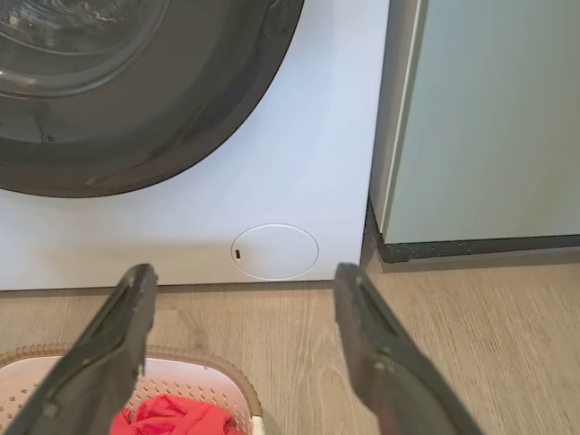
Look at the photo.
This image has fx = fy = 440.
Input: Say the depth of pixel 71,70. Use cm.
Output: Roughly 39.0 cm.
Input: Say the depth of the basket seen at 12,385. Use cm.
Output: Roughly 41.8 cm.
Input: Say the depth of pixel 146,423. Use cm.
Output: Roughly 44.0 cm.
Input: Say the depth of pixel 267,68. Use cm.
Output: Roughly 35.0 cm.
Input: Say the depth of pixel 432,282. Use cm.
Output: Roughly 66.1 cm.
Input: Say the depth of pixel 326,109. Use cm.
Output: Roughly 43.0 cm.
